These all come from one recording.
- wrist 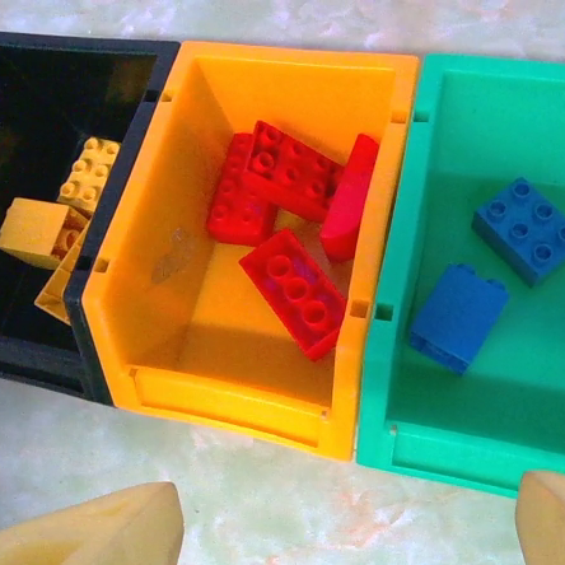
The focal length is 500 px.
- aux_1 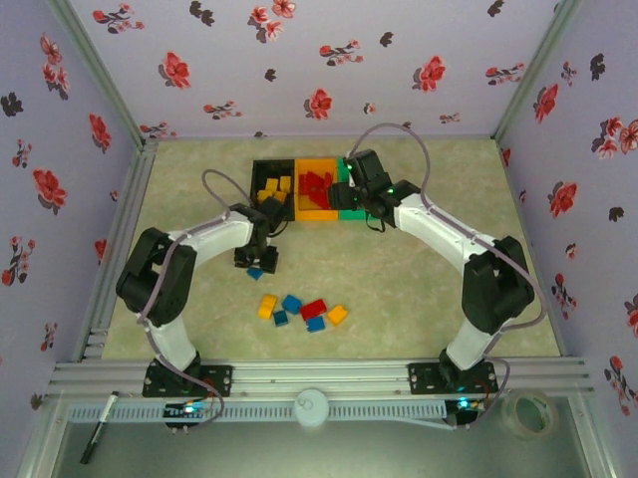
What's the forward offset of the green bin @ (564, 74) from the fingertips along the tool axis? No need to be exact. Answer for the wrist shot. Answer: 161mm
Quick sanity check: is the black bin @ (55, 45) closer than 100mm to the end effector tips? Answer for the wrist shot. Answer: no
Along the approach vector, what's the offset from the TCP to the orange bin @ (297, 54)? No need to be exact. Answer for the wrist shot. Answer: 193mm
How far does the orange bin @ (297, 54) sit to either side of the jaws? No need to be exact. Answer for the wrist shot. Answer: 21mm left
